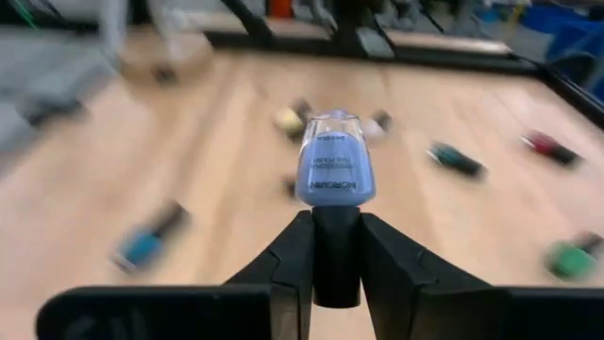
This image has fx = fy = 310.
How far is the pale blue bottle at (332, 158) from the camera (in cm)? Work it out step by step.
Actual span ≈ 2.3 cm
Edges: (299, 158), (370, 158)
Span in the image = 370 - 299 = 71 px
Depth = focal length * actual span / span in the image = 310 * 2.3 / 71 = 10.0 cm
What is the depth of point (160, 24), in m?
0.45
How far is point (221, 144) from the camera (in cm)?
34.9
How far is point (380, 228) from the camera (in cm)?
8.9
